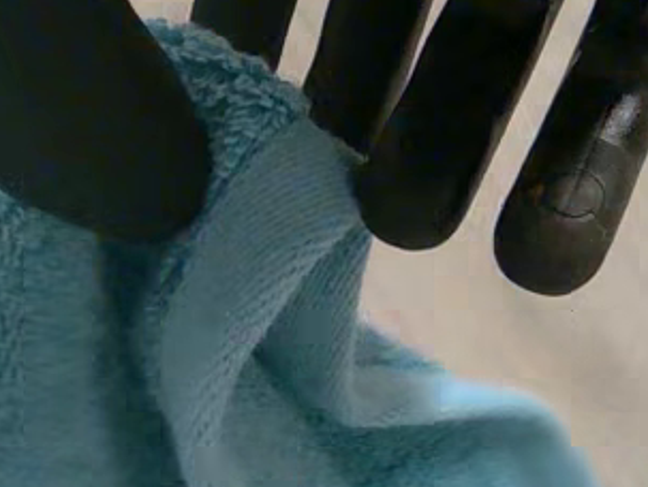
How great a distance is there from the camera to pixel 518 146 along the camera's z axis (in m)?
0.541

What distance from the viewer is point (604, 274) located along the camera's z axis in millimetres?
531

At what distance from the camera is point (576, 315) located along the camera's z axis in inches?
21.15

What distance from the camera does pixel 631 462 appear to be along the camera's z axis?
1.753 ft

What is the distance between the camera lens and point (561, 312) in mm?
540
